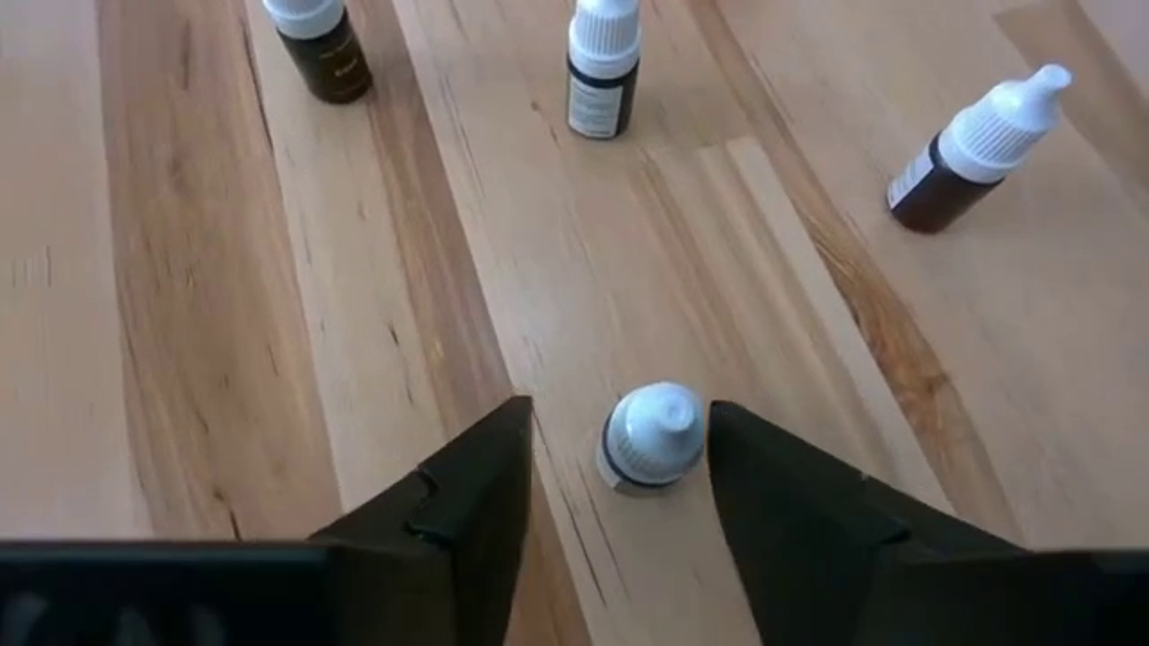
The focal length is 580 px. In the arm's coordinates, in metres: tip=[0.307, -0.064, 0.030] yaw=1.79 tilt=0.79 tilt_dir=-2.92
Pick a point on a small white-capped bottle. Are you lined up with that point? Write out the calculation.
Small white-capped bottle: pixel (604, 34)
Where the gripper would land if it went straight down: (632, 429)
Error right in the picture ~ -0.004 m
Error up in the picture ~ 0.087 m
Picture right, in the arm's axes = (cos(yaw), sin(yaw)) = (cos(1.79), sin(1.79)) = (-0.217, 0.976)
Picture up, in the arm's axes = (-sin(yaw), cos(yaw)) = (-0.976, -0.217)
Move = error right * picture right + error up * picture up = -0.004 * (-0.217, 0.976) + 0.087 * (-0.976, -0.217) = (-0.084, -0.023) m
Goal = tip + move = (0.307, -0.064) + (-0.084, -0.023) = (0.223, -0.087) m
Length of the move = sqrt((-0.084)**2 + (-0.023)**2) = 0.087 m
Lined up (within 0.02 m)? 0.087 >= 0.02, so no
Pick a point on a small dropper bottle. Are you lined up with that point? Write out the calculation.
Small dropper bottle: pixel (979, 149)
Where the gripper would land if it went straight down: (632, 429)
Error right in the picture ~ 0.079 m
Error up in the picture ~ 0.061 m
Picture right, in the arm's axes = (cos(yaw), sin(yaw)) = (cos(1.79), sin(1.79)) = (-0.217, 0.976)
Picture up, in the arm's axes = (-sin(yaw), cos(yaw)) = (-0.976, -0.217)
Move = error right * picture right + error up * picture up = 0.079 * (-0.217, 0.976) + 0.061 * (-0.976, -0.217) = (-0.077, 0.064) m
Goal = tip + move = (0.307, -0.064) + (-0.077, 0.064) = (0.230, 0.000) m
Length of the move = sqrt((-0.077)**2 + 0.064**2) = 0.100 m
Lined up (within 0.02 m)? 0.100 >= 0.02, so no
